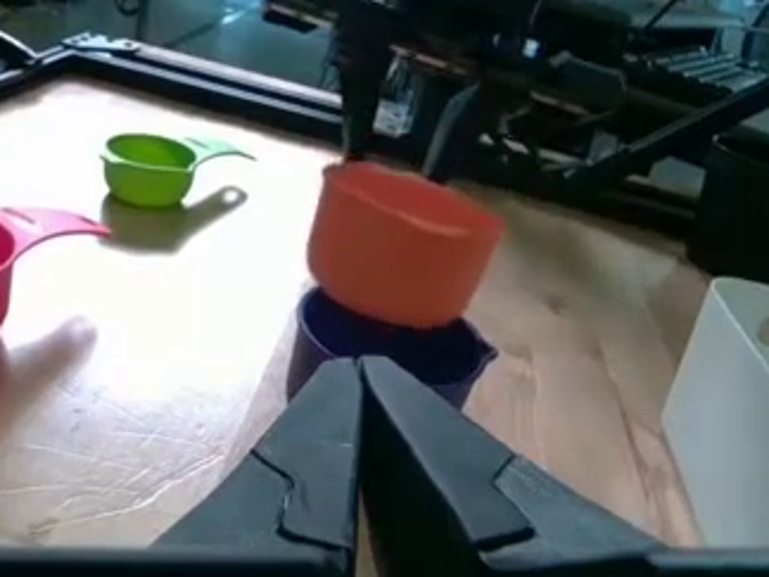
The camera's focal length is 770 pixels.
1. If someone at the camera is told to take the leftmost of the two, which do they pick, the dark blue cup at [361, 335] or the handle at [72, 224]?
the handle
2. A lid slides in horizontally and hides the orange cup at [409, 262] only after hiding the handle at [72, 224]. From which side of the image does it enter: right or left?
left
